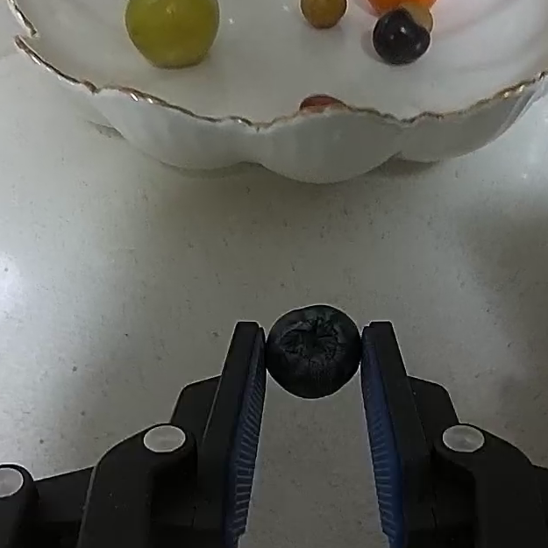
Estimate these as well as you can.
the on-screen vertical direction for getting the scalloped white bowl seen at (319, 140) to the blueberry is down
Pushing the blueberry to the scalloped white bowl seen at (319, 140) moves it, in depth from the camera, farther
